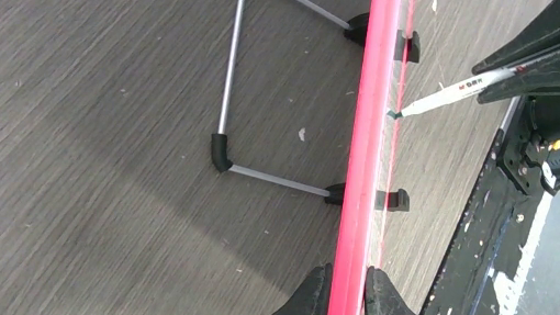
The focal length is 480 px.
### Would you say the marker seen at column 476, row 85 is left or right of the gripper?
right

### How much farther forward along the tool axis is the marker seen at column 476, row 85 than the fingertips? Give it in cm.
17.1

